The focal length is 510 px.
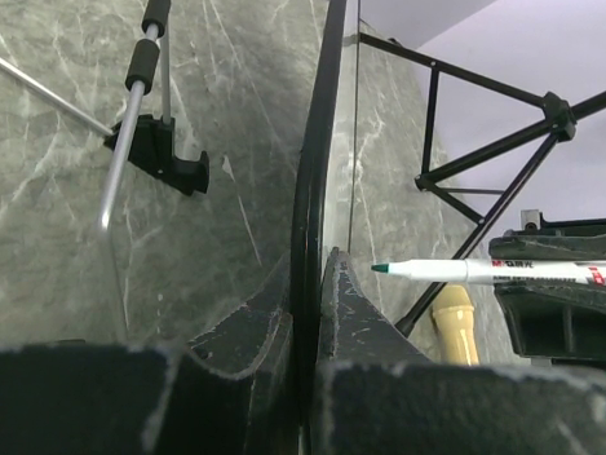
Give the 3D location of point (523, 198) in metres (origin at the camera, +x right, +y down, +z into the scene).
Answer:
(0.397, -0.052, 0.881)

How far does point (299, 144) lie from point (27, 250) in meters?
0.301

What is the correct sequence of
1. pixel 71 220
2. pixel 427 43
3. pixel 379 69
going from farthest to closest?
pixel 427 43 > pixel 379 69 > pixel 71 220

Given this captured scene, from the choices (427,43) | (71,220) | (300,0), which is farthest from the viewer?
(427,43)

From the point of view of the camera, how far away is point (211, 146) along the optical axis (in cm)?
41.4

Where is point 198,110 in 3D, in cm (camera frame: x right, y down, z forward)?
(-8.5, -9.6, 41.7)

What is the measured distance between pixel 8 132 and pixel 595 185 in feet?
2.761

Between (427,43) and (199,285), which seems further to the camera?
(427,43)

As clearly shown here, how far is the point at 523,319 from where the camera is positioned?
216mm

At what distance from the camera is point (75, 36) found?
34.5 cm

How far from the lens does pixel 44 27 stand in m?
0.327

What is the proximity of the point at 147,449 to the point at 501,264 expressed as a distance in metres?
0.171

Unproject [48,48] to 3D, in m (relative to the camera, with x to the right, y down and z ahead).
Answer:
(-0.161, -0.114, 0.324)

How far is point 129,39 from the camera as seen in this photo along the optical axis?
385 mm

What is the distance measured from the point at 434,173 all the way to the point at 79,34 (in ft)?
1.515

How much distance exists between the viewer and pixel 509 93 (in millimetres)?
595

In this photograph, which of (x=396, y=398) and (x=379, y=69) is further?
(x=379, y=69)

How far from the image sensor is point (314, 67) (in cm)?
61.5

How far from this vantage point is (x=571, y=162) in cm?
83.3

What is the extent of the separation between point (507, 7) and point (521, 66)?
0.115 metres

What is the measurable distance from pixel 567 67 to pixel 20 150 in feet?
2.781

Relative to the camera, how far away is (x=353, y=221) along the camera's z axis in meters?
0.551

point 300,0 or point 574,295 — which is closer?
point 574,295
